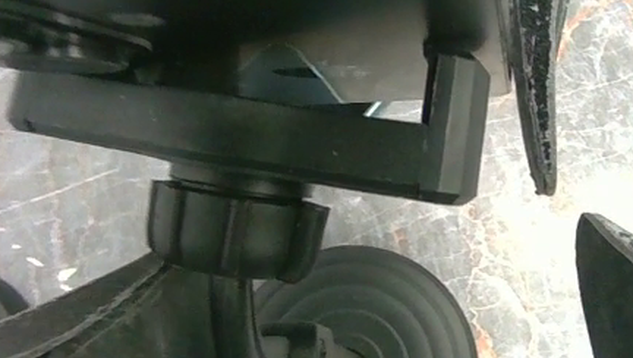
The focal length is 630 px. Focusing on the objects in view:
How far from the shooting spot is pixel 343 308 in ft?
0.93

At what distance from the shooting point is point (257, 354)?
12.4cm

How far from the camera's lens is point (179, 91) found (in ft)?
0.33

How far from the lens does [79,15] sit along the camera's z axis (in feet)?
0.24

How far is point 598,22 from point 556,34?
233 mm

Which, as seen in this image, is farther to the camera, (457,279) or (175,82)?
(457,279)

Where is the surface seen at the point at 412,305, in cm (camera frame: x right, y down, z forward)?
(4.3, 5.6, 28.1)

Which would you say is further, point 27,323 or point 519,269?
point 519,269

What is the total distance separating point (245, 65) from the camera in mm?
98

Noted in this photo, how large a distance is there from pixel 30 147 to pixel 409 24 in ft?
1.03

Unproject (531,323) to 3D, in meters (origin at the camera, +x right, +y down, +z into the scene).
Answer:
(0.098, 0.066, 0.281)

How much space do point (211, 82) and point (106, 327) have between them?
0.04 meters

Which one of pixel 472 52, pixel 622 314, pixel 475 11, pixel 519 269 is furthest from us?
pixel 519 269

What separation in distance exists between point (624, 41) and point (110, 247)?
0.28 meters

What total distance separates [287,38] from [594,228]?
0.270ft

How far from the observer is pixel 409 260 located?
0.29 m

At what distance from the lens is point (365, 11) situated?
7.0cm

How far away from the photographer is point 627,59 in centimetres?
31.2

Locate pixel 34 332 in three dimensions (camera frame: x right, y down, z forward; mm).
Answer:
(-36, 20, 89)

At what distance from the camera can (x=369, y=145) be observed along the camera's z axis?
0.09m

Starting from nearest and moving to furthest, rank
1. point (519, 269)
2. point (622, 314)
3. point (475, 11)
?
point (475, 11)
point (622, 314)
point (519, 269)

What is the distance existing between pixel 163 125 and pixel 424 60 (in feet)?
0.14
